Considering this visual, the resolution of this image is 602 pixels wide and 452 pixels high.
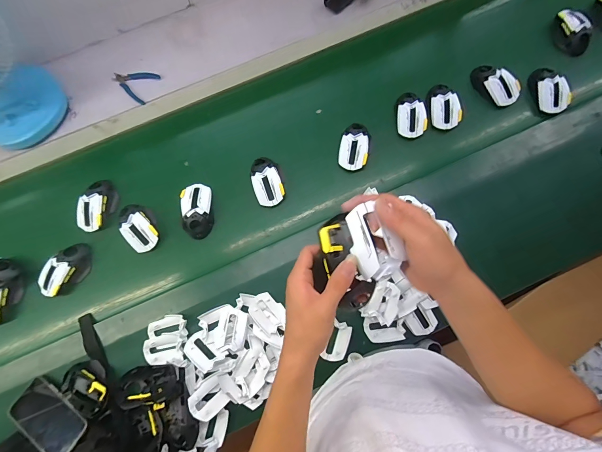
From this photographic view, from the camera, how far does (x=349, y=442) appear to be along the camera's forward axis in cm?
36.1

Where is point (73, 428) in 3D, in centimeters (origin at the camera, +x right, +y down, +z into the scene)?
(-41.2, 36.7, 56.6)

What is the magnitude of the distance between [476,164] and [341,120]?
0.330 m

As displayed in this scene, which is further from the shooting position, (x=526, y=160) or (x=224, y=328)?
(x=526, y=160)

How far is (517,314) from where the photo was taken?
0.916 meters

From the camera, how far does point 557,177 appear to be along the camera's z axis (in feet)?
2.326

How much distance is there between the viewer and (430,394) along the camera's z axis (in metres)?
0.370

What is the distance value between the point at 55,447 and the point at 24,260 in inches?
15.02

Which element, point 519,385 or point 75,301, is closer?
point 519,385

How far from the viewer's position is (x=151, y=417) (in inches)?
22.57

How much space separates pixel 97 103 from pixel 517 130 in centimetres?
99.9

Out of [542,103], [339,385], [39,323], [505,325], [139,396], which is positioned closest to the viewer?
[505,325]

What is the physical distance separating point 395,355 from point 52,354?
2.200 feet

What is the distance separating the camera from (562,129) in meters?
0.717

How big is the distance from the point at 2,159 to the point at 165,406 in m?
0.697

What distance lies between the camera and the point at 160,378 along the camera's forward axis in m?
0.619

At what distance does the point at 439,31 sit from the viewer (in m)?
0.797

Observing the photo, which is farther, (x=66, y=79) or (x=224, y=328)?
(x=66, y=79)

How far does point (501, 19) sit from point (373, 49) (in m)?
0.369

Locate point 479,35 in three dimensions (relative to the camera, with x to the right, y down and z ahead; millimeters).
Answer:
(502, -537, 878)

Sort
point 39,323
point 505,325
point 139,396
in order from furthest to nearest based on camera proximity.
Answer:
point 39,323 > point 139,396 > point 505,325

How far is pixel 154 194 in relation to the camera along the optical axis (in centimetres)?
70.8

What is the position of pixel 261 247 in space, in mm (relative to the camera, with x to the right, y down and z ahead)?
(-86, 46, 677)
